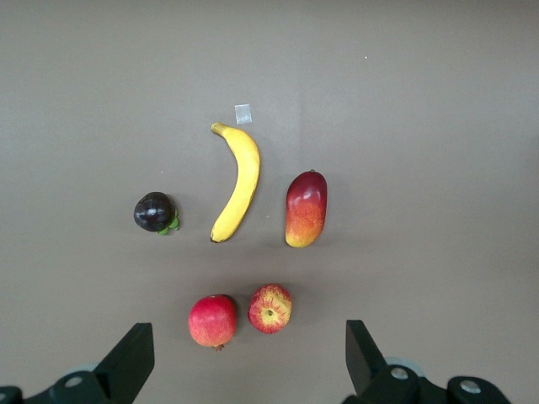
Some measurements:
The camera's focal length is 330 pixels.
in the image, relative to the dark purple fruit @ <156, 214>, is the apple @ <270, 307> left or right?

Right.

From the gripper's fingertips, is the yellow banana farther than 600 millimeters away in a straight line?

No.

Would the fingertips go beyond being level with the apple if the gripper moved 660 millimeters the way it points?

Yes.

Along the gripper's pointing axis, does a displacement of 190 millimeters bring the fingertips beyond the plane level with the dark purple fruit @ <156, 214>?

No.

For moving the yellow banana to the apple, state the direction in the image: up or down.

Down.

